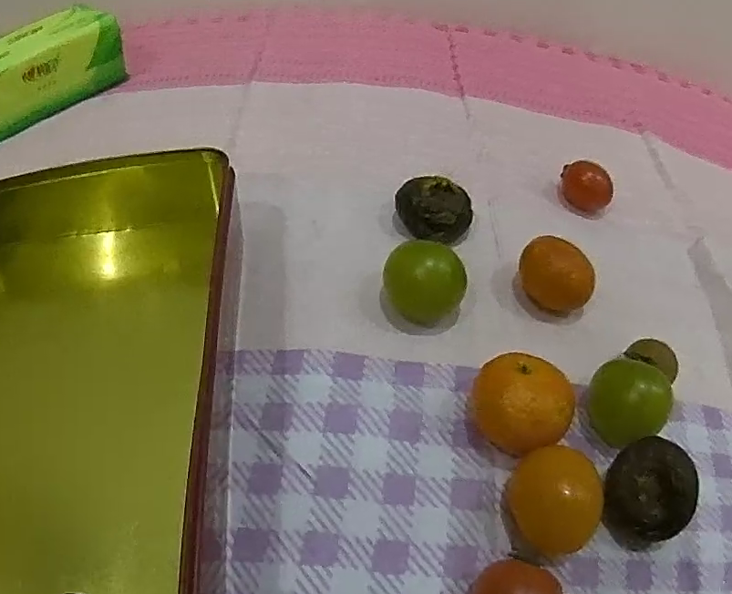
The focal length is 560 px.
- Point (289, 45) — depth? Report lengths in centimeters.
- 45.0 cm
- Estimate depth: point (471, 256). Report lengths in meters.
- 0.285 m
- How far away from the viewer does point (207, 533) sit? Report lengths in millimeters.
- 149 mm
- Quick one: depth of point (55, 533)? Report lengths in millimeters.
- 176 mm
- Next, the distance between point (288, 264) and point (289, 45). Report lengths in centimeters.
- 27.3 cm
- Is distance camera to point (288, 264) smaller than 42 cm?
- yep
